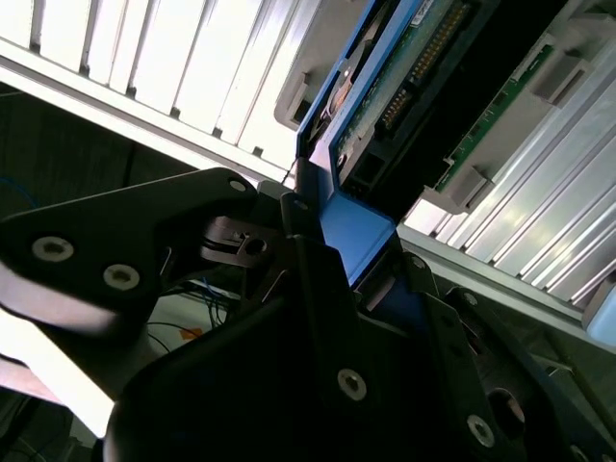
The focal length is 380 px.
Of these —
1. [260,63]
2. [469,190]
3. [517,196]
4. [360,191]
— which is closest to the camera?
[360,191]

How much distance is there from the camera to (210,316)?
1356 mm

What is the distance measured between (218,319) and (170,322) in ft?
0.635

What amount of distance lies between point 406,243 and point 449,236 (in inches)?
1.75

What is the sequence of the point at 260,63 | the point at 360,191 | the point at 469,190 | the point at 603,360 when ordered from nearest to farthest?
1. the point at 360,191
2. the point at 260,63
3. the point at 469,190
4. the point at 603,360

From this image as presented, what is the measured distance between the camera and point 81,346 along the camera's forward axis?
0.066 metres

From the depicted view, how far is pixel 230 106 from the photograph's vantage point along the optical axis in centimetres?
33.2

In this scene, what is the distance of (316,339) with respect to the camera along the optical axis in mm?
69

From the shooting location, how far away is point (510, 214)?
0.382m

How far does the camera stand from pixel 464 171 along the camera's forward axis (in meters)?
0.347

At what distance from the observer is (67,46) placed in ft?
1.012

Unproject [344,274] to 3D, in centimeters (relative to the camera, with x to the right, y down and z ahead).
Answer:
(0.9, 1.1, 9.1)

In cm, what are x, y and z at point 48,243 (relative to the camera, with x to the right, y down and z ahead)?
(-4.6, 0.3, 6.7)

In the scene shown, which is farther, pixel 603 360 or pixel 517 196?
pixel 603 360

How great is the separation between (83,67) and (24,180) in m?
1.253

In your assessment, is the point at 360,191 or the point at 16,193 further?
the point at 16,193

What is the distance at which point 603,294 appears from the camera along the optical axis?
0.397 meters

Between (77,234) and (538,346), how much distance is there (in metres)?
1.902

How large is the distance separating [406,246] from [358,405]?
356 mm

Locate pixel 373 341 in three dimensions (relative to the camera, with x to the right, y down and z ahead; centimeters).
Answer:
(1.5, 2.5, 8.4)

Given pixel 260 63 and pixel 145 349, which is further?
pixel 260 63

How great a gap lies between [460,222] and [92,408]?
0.379 metres

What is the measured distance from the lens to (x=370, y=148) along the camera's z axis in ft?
0.404
